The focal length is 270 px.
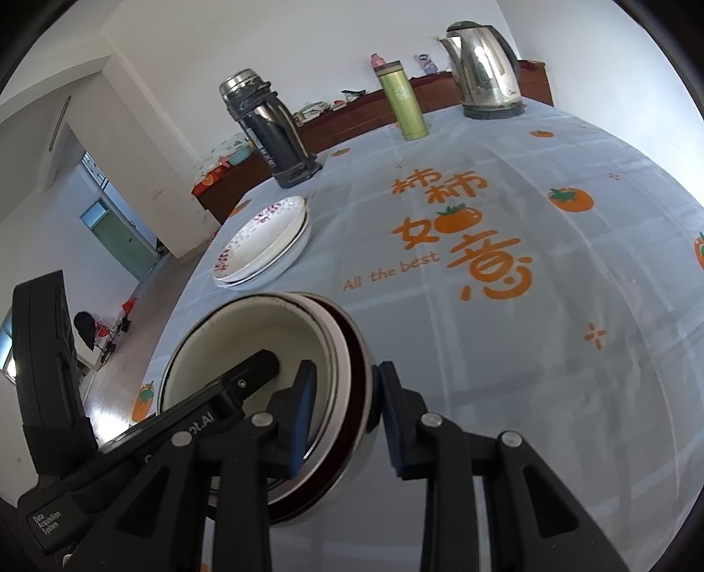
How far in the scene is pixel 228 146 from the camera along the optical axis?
2.273 meters

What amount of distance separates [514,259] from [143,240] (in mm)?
6877

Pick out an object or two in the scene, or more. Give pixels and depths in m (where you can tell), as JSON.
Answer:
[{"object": "green tumbler", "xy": [403, 101], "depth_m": 0.438}, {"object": "tall dark thermos", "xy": [273, 131], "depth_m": 0.519}, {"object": "steel kettle", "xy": [484, 66]}]

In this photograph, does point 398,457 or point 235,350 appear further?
point 235,350

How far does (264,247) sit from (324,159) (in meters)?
0.386

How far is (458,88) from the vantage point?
0.450 metres

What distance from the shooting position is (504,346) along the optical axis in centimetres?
16.7

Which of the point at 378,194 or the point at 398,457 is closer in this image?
the point at 398,457

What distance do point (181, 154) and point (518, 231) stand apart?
3461 millimetres

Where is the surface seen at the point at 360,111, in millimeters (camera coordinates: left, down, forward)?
(-130, -1540, 1790)

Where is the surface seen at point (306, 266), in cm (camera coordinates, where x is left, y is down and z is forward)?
(4.8, -4.5, 34.7)

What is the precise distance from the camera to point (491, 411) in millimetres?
145

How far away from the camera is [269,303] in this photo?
141 millimetres

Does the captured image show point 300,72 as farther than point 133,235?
No

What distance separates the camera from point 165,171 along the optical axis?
8.438ft

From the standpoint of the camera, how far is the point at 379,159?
497mm

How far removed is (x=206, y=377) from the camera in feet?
0.477

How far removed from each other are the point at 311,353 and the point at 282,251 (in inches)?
8.77
